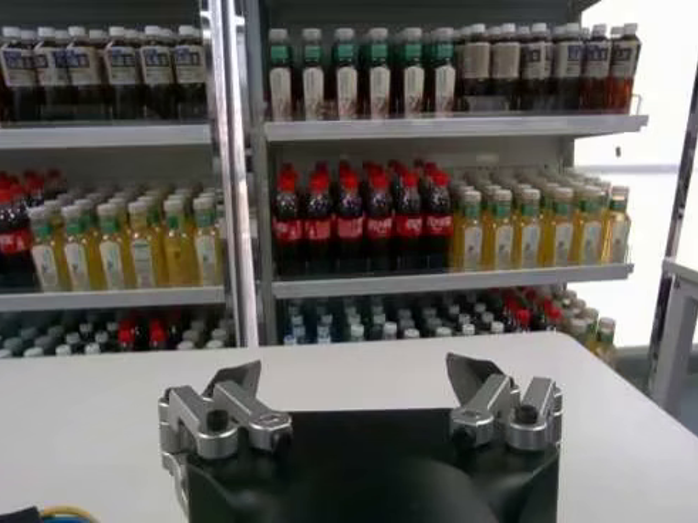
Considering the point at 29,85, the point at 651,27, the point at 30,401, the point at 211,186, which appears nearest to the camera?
the point at 30,401

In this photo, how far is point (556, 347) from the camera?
2.015ft

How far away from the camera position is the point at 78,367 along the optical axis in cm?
57.4

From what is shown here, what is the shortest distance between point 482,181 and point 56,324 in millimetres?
1207

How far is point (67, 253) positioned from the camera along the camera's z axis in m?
1.047

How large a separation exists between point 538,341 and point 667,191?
1.432 m

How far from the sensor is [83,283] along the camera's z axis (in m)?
1.064

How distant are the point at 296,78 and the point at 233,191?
0.312 meters

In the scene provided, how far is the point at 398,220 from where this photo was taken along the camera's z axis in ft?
3.595

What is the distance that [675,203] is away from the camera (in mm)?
1040

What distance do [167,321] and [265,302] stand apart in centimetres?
31.9

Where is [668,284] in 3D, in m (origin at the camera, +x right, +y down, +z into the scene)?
(0.723, 0.053, 1.064)

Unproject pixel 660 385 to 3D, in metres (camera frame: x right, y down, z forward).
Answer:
(0.694, 0.277, 1.044)

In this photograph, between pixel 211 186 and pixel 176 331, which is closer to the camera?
pixel 176 331

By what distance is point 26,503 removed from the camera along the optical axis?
368mm

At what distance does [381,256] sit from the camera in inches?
43.84

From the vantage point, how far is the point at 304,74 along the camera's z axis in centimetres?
102.7

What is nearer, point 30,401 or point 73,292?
point 30,401

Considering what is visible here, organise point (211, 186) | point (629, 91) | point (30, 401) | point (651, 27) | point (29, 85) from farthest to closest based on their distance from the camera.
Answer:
point (651, 27)
point (211, 186)
point (629, 91)
point (29, 85)
point (30, 401)

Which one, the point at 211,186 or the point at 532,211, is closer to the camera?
the point at 532,211

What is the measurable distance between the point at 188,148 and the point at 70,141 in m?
0.372

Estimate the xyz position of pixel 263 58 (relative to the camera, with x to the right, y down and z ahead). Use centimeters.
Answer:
(-18.7, -44.1, 102.7)

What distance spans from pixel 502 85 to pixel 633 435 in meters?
0.854
